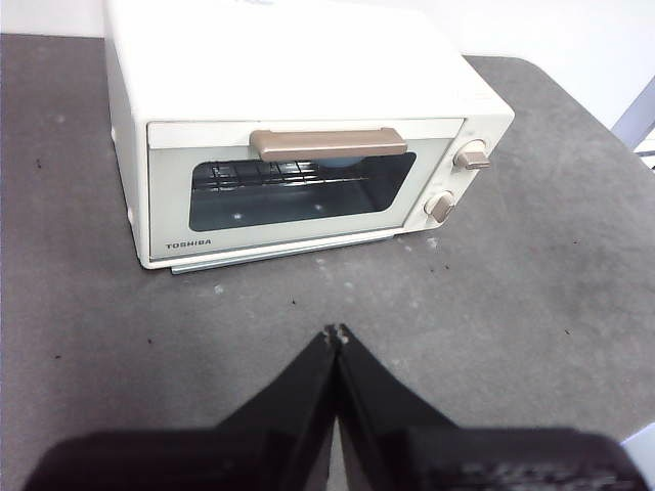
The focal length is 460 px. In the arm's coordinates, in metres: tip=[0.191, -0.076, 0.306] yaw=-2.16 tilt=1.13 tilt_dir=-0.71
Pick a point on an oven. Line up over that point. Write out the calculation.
Oven: pixel (288, 61)
Where the gripper would land: below the picture
Error right in the picture ≈ -0.021 m
Error up in the picture ≈ 0.332 m
Picture right, in the arm's axes = (cos(yaw), sin(yaw)) = (cos(-2.16), sin(-2.16)) = (-0.556, -0.831)
Picture up, in the arm's axes = (-sin(yaw), cos(yaw)) = (0.831, -0.556)
Move = error right × picture right + error up × picture up = -0.021 × (-0.556, -0.831) + 0.332 × (0.831, -0.556) = (0.288, -0.167) m
Target = tip + move = (0.191, -0.076) + (0.288, -0.167) = (0.479, -0.243) m
Length of the move = √(0.288² + (-0.167)²) = 0.333 m
Lined up already (within 0.02 m)? 0.333 ≥ 0.02, so no
